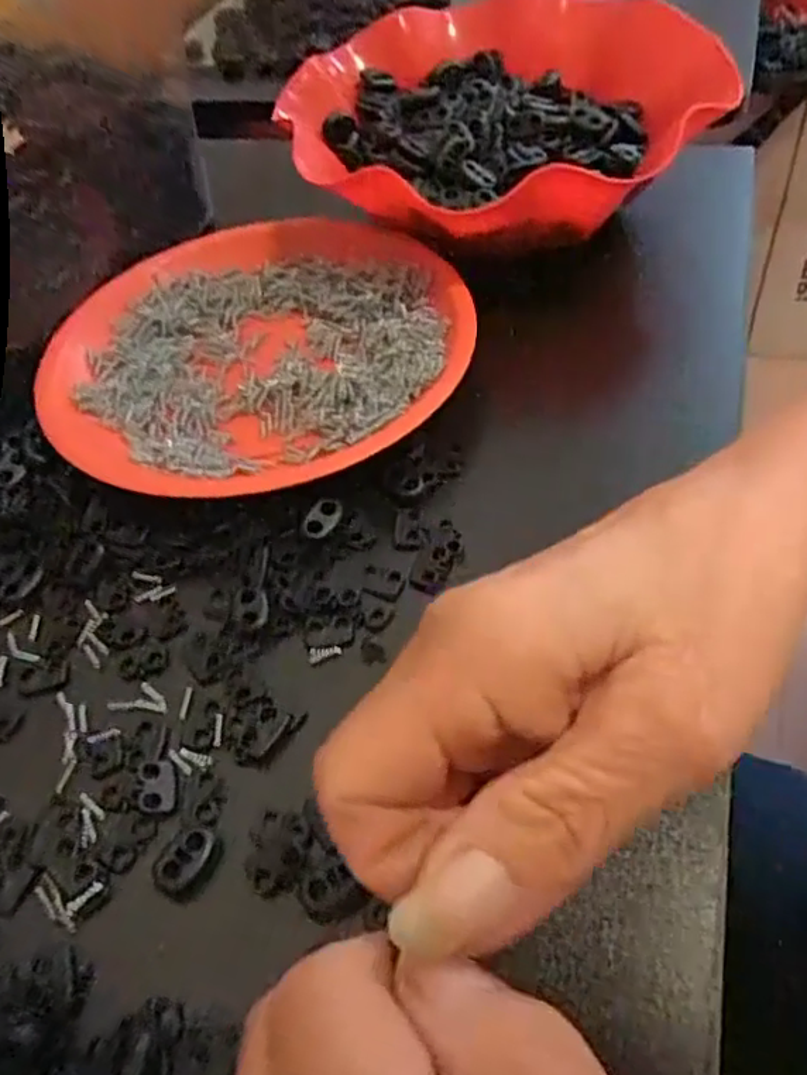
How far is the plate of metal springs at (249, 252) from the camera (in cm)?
38.2
